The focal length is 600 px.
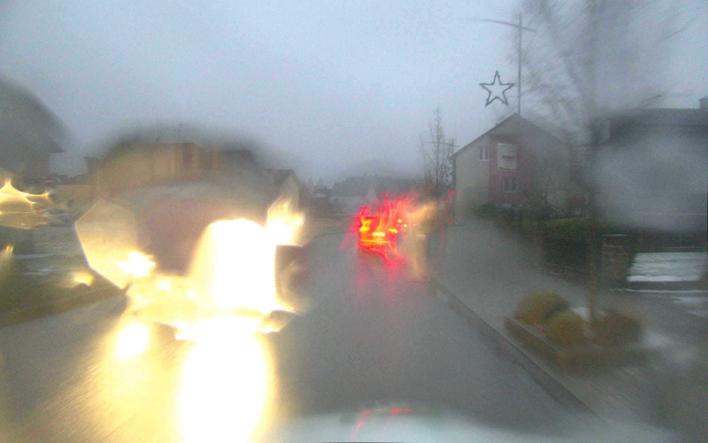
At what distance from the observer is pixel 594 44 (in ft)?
21.5

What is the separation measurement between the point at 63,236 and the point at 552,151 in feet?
63.4

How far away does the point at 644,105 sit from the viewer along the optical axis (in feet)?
24.7

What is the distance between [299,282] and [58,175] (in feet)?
92.9

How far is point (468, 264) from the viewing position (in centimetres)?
1970

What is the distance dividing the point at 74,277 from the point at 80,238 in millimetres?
9653

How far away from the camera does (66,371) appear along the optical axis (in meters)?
5.85

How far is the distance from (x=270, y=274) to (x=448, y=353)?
571 centimetres

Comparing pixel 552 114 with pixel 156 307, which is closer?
pixel 552 114

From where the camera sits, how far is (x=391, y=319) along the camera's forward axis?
29.9 ft

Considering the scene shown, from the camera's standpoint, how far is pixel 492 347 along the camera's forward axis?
23.8 ft

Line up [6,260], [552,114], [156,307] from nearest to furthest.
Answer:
[552,114]
[156,307]
[6,260]

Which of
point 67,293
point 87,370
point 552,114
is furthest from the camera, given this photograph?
point 67,293

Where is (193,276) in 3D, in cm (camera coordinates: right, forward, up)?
(-285, 1018, -95)

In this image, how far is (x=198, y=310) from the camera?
10125 mm

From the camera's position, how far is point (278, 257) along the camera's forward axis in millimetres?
13138

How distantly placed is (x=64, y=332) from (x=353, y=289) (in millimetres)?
5884

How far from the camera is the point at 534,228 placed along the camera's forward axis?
21.0m

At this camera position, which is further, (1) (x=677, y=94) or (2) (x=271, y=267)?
(2) (x=271, y=267)

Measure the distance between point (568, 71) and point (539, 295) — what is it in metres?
2.91

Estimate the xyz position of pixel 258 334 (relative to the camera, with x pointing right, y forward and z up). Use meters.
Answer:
(-1.29, 7.62, -1.42)

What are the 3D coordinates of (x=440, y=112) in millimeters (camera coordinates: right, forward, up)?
(3557, 26405, 4432)

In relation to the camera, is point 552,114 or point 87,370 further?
point 552,114
